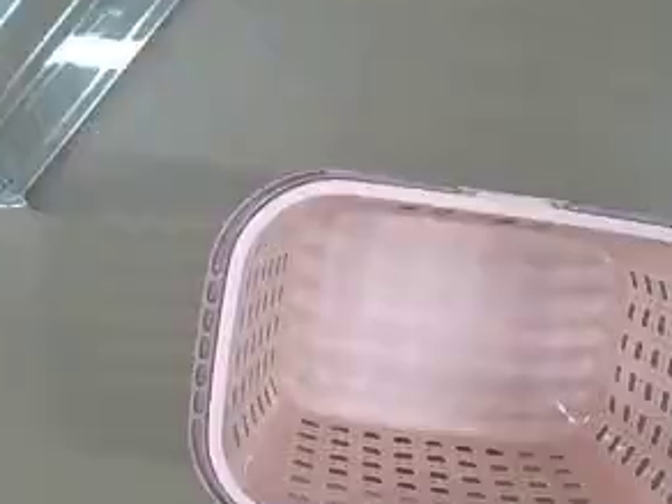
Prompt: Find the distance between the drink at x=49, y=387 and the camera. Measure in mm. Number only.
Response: no drink in view

